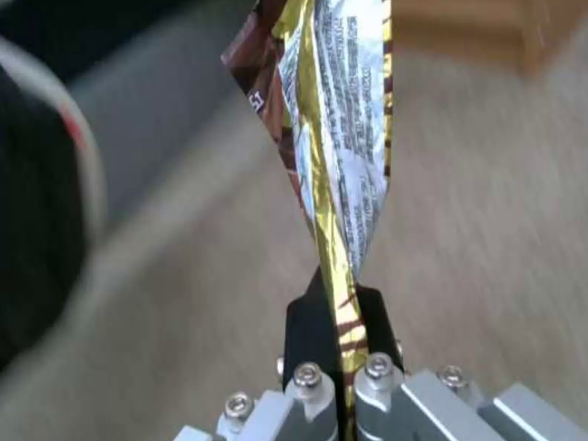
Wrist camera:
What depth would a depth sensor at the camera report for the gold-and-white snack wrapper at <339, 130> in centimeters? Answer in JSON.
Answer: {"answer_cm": 11.0}
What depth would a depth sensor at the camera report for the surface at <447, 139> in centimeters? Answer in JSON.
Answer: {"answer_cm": 53.3}
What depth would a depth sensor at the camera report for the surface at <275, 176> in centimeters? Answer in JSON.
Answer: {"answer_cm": 62.1}
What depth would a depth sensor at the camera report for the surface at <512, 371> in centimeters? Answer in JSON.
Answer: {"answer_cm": 32.2}
